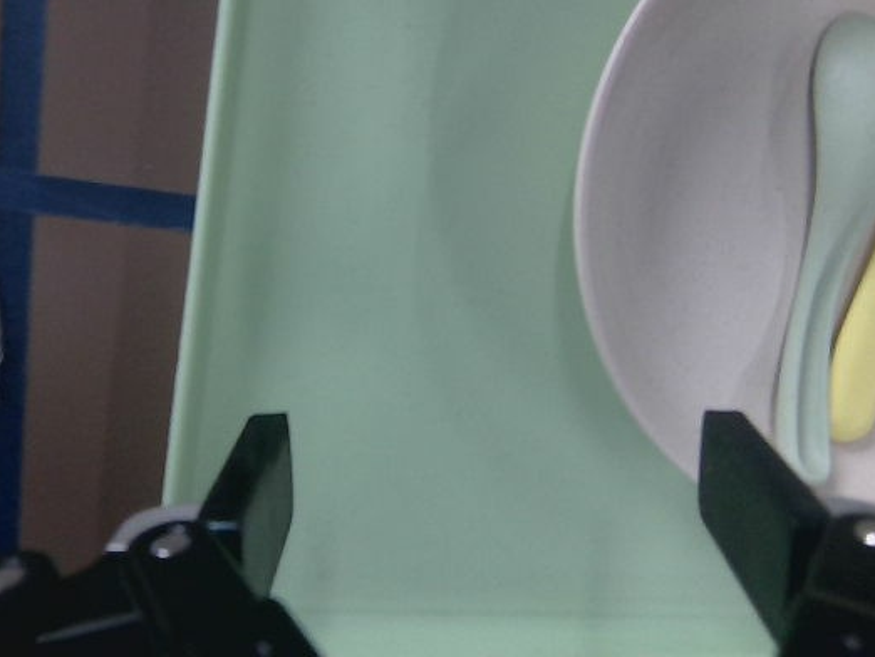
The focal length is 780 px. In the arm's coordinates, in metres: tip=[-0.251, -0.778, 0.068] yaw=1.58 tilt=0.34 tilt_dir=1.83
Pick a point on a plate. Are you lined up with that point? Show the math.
Plate: pixel (698, 158)
Where the gripper would land: (410, 365)
Offset right in the picture ≈ 0.081 m
Offset up in the picture ≈ 0.056 m
Picture right, in the arm's axes = (cos(yaw), sin(yaw)) = (cos(1.58), sin(1.58)) = (-0.009, 1.000)
Picture up, in the arm's axes = (-sin(yaw), cos(yaw)) = (-1.000, -0.009)
Move = offset right × picture right + offset up × picture up = 0.081 × (-0.009, 1.000) + 0.056 × (-1.000, -0.009) = (-0.057, 0.080) m
Goal = tip + move = (-0.251, -0.778) + (-0.057, 0.080) = (-0.308, -0.698) m
Length of the move = √((-0.057)² + 0.080²) = 0.098 m
Lined up (within 0.02 m)? 0.098 ≥ 0.02, so no
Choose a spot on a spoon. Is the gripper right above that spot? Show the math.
Spoon: pixel (862, 79)
Where the gripper would land: (410, 365)
Offset right in the picture ≈ 0.124 m
Offset up in the picture ≈ 0.078 m
Picture right, in the arm's axes = (cos(yaw), sin(yaw)) = (cos(1.58), sin(1.58)) = (-0.009, 1.000)
Picture up, in the arm's axes = (-sin(yaw), cos(yaw)) = (-1.000, -0.009)
Move = offset right × picture right + offset up × picture up = 0.124 × (-0.009, 1.000) + 0.078 × (-1.000, -0.009) = (-0.079, 0.123) m
Goal = tip + move = (-0.251, -0.778) + (-0.079, 0.123) = (-0.330, -0.655) m
Length of the move = √((-0.079)² + 0.123²) = 0.146 m
Lined up (within 0.02 m)? 0.146 ≥ 0.02, so no
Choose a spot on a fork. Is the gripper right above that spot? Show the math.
Fork: pixel (865, 347)
Where the gripper would land: (410, 365)
Offset right in the picture ≈ 0.137 m
Offset up in the picture ≈ -0.002 m
Picture right, in the arm's axes = (cos(yaw), sin(yaw)) = (cos(1.58), sin(1.58)) = (-0.009, 1.000)
Picture up, in the arm's axes = (-sin(yaw), cos(yaw)) = (-1.000, -0.009)
Move = offset right × picture right + offset up × picture up = 0.137 × (-0.009, 1.000) + (-0.002) × (-1.000, -0.009) = (0.001, 0.137) m
Goal = tip + move = (-0.251, -0.778) + (0.001, 0.137) = (-0.250, -0.641) m
Length of the move = √(0.001² + 0.137²) = 0.137 m
Lined up (within 0.02 m)? 0.137 ≥ 0.02, so no
